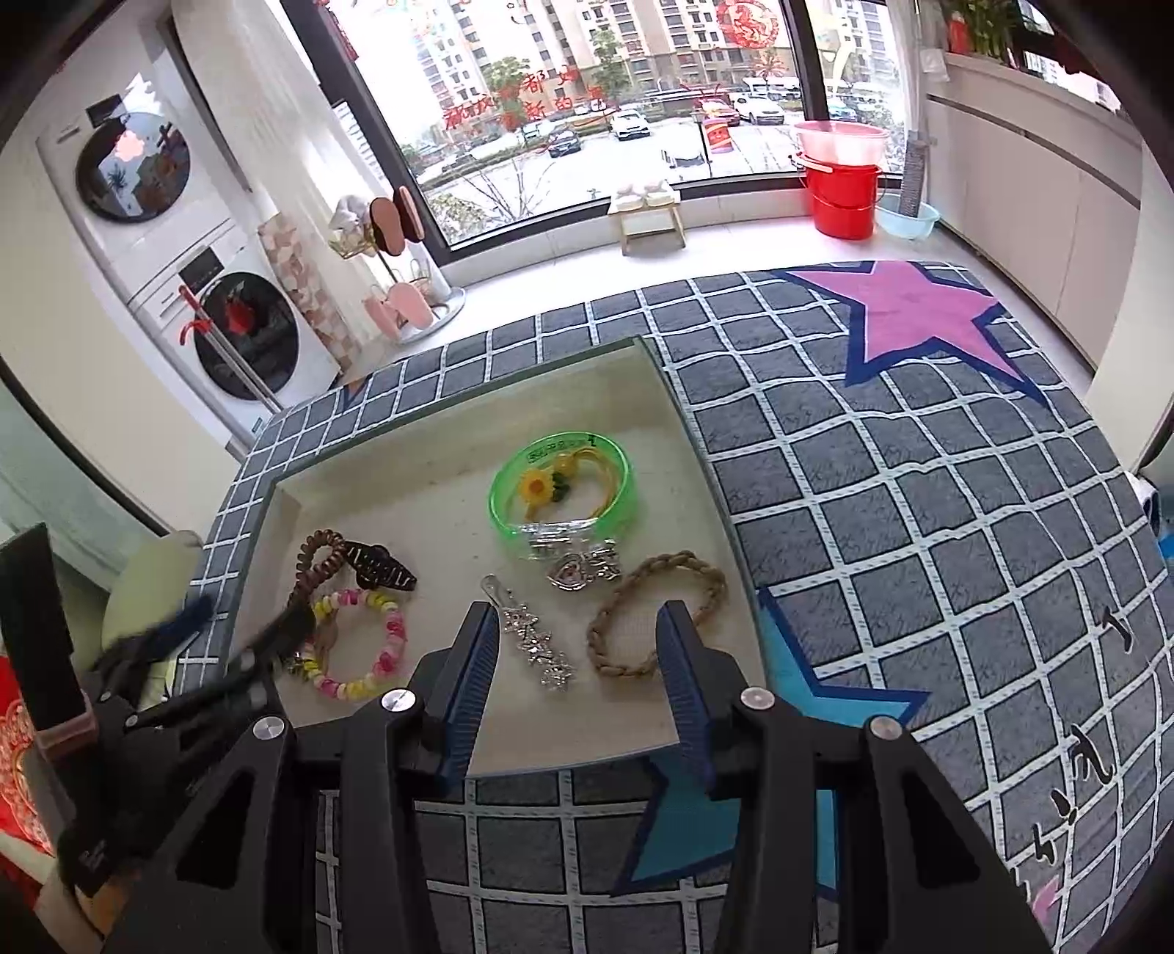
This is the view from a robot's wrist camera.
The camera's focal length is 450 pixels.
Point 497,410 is 2.0 cm above the table.
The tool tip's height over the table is 6.0 cm.
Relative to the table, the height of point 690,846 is 0.0 cm.
